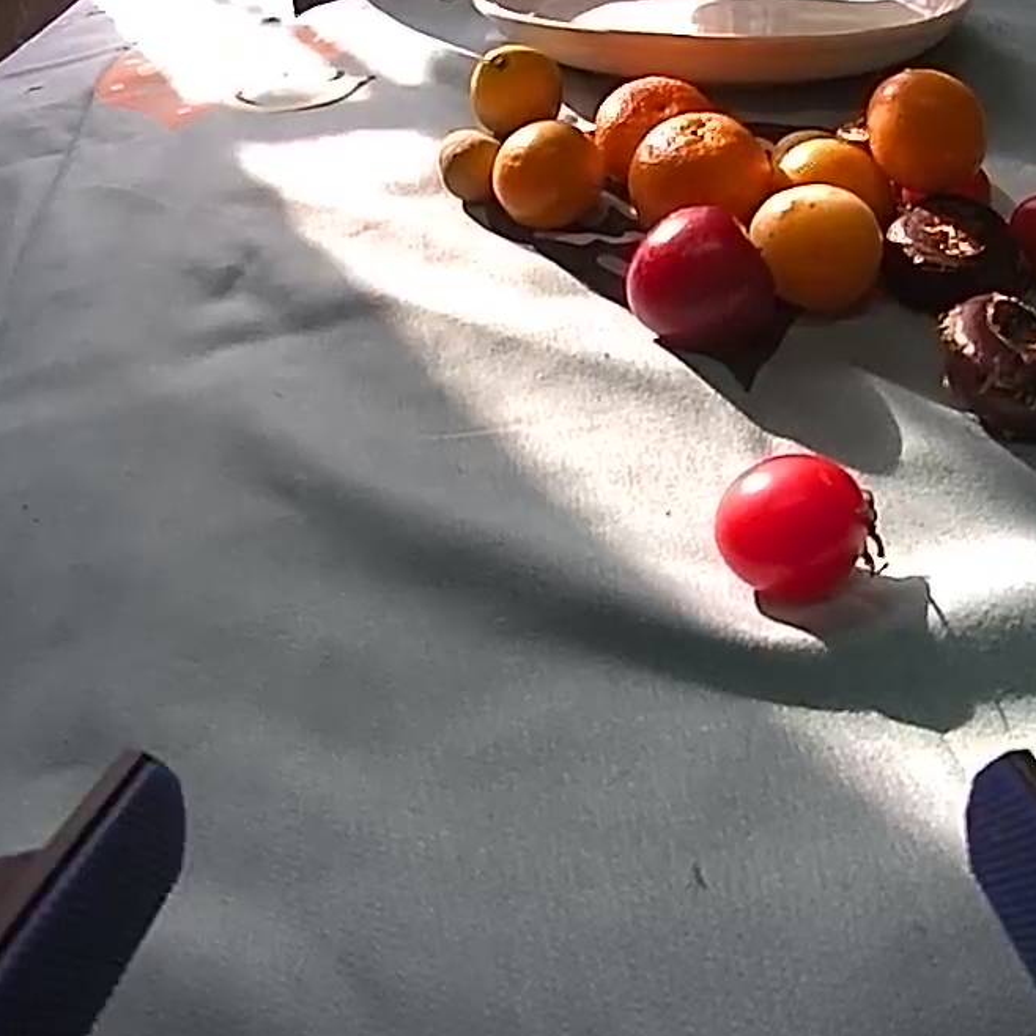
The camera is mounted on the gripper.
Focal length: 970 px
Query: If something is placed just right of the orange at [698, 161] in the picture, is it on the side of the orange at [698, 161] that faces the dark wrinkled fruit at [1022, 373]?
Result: Yes
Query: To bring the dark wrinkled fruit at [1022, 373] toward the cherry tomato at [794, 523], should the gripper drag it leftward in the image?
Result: Yes
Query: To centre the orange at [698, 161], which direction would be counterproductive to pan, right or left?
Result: Left
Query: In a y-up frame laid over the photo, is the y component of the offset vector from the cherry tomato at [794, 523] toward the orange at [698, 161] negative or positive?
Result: Positive
